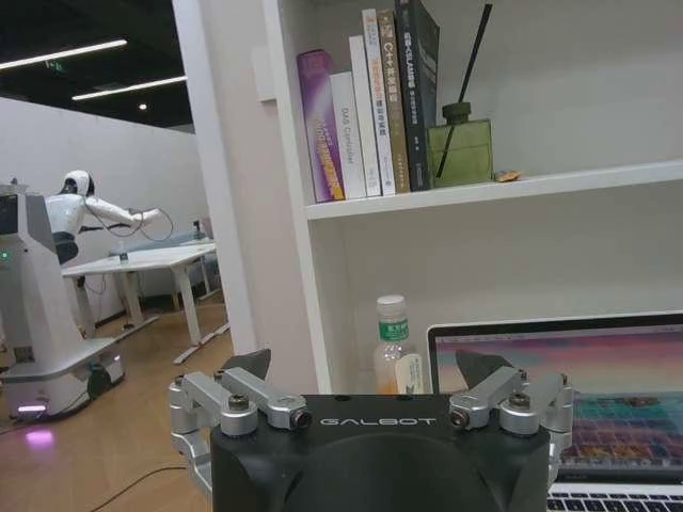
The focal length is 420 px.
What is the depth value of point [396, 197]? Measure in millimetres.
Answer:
528 millimetres or so.
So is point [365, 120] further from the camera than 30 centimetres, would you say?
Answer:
yes
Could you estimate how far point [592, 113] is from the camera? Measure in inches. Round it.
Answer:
Roughly 27 inches.
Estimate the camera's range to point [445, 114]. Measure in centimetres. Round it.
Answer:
The depth is 61 centimetres.
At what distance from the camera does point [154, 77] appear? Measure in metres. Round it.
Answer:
Somewhere near 5.39 metres.
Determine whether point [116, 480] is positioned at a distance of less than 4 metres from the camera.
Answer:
yes
